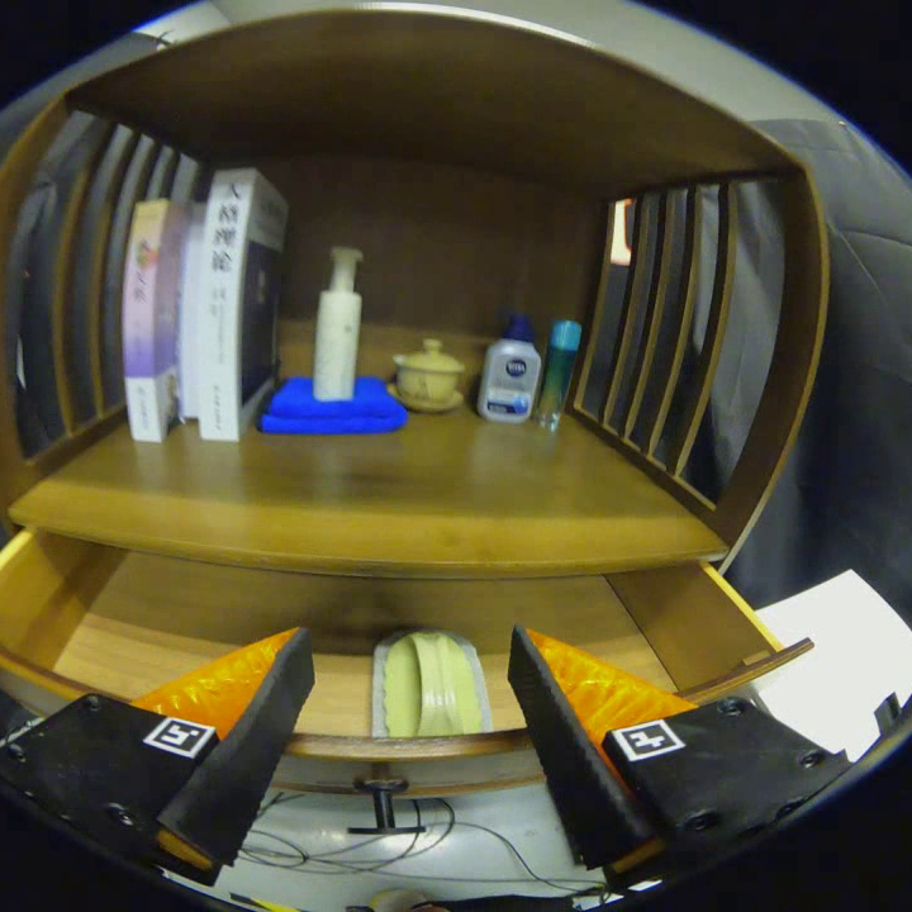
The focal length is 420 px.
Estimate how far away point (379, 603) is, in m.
0.328
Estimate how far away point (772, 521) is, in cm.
70.0
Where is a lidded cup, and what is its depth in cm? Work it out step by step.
Location: (428, 375)
Opposite edges: (394, 372), (464, 378)
Size in the image = √((464 − 394)² + (378 − 372)²) = 70 px
Actual size ≈ 7.6 cm
Distance from the camera = focal length × actual size ÷ size in the image = 420 × 7.6 ÷ 70 = 45.6 cm
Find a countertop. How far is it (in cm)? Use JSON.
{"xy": [388, 499], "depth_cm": 27.0}
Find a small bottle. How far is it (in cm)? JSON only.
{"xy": [508, 374], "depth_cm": 43.0}
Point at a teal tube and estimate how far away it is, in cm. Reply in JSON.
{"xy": [559, 367], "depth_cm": 43.8}
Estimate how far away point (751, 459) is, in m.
0.234
